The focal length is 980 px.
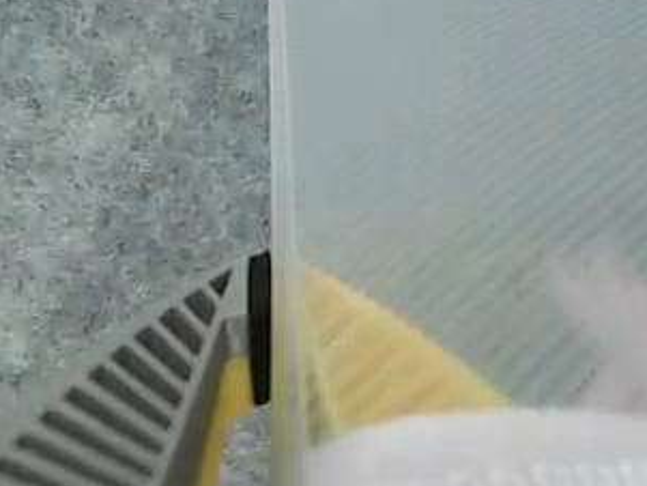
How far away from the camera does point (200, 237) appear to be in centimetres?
20.6

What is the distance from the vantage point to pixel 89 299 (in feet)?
0.673

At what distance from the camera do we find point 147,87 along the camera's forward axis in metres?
0.200

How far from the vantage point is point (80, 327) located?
20.6 cm

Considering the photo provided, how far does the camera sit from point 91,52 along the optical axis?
0.647 ft

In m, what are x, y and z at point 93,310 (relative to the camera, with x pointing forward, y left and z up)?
(0.206, 0.048, -0.014)

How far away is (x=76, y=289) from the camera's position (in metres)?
0.204

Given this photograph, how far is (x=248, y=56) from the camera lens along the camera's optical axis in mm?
200

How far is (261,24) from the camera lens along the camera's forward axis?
0.200m

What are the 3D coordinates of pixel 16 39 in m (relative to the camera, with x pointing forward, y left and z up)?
(0.195, 0.063, 0.041)

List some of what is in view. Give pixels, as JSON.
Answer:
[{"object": "translucent pouch", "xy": [577, 166]}]
